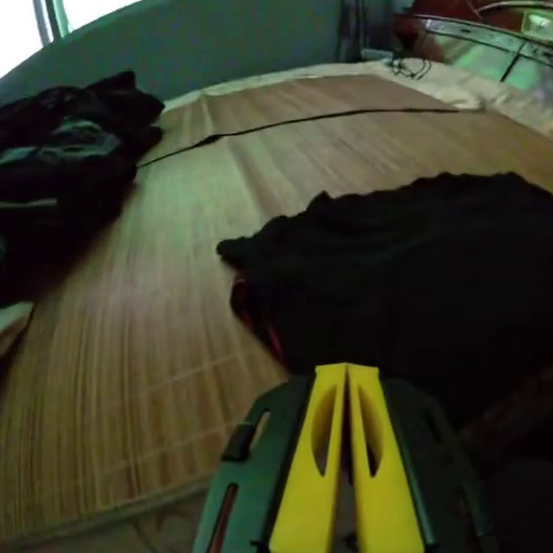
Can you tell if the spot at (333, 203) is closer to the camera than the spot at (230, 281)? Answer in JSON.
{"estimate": false}
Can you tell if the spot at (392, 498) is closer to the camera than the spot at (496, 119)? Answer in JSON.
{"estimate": true}
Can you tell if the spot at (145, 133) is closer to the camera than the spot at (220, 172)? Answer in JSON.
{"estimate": false}
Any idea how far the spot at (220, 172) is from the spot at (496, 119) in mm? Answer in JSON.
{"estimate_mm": 1008}
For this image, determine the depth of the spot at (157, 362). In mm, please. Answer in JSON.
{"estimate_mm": 345}
